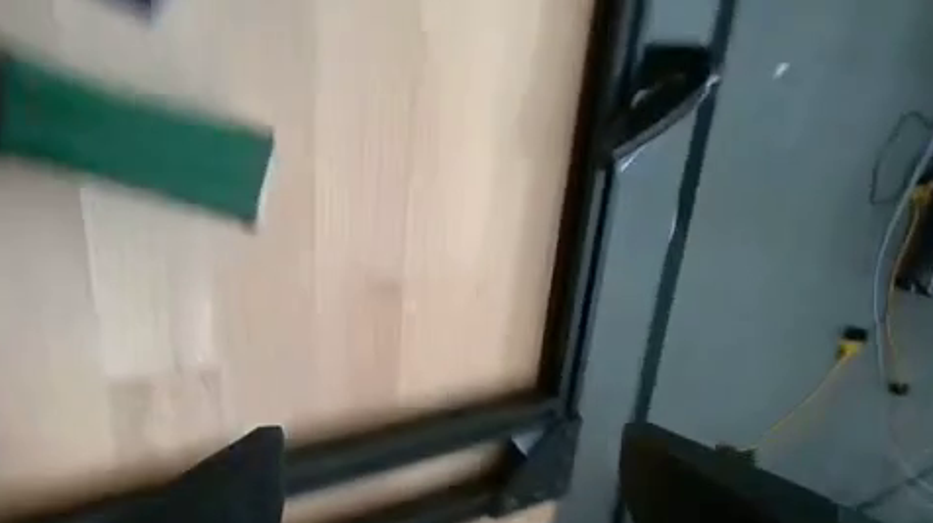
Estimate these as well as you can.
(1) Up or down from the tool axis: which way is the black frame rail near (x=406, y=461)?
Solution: Down
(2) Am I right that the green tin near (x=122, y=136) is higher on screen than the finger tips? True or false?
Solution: True
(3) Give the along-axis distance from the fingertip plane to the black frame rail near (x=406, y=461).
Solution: 20 cm
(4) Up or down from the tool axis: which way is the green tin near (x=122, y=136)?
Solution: Up
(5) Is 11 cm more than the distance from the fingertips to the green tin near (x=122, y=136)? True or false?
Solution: False
